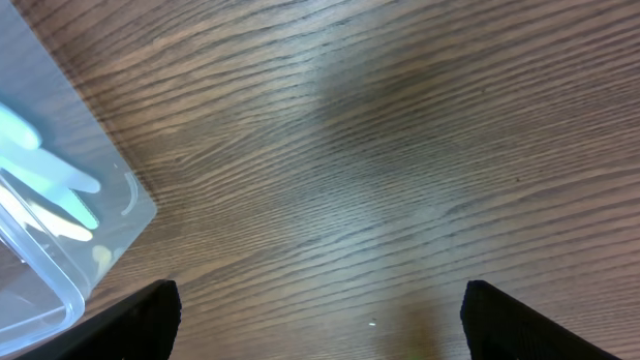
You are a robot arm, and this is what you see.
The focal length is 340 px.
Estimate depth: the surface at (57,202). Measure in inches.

Approximately 10.1 inches.

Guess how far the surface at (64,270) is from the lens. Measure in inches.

Around 6.4 inches.

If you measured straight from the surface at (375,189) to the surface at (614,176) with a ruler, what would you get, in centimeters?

Around 14.4 centimeters, point to point.

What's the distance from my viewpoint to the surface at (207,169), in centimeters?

Close to 23.7 centimeters.

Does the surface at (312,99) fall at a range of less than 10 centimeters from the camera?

No

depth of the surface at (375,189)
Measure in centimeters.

22.8 centimeters.

